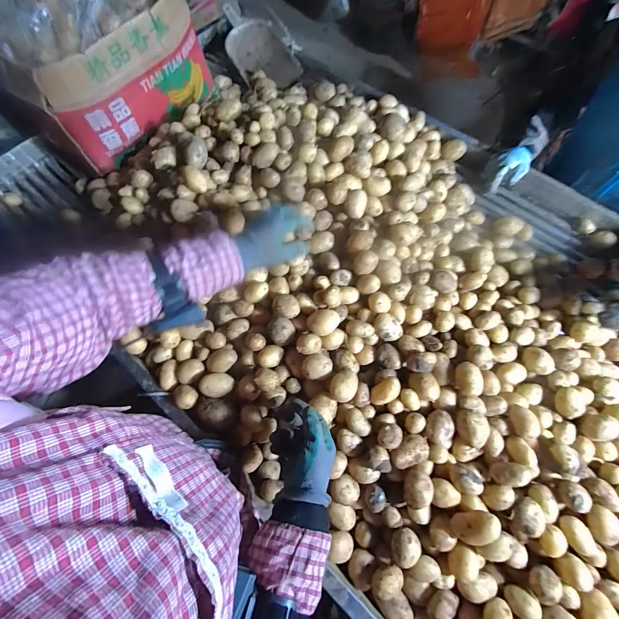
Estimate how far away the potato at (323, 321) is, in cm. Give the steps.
Opposite edges: (306, 321), (340, 321)
Actual span ≈ 6.5 cm
Span in pixels = 340 − 306 = 34 px
Focal length ≈ 300 px
Distance from the camera = focal length × actual span ÷ span in pixels = 300 × 6.5 ÷ 34 = 57.4 cm
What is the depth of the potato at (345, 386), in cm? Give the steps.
Opposite edges: (344, 370), (344, 403)
Actual span ≈ 5.9 cm
Span in pixels = 403 − 370 = 33 px
Distance from the camera = focal length × actual span ÷ span in pixels = 300 × 5.9 ÷ 33 = 53.6 cm
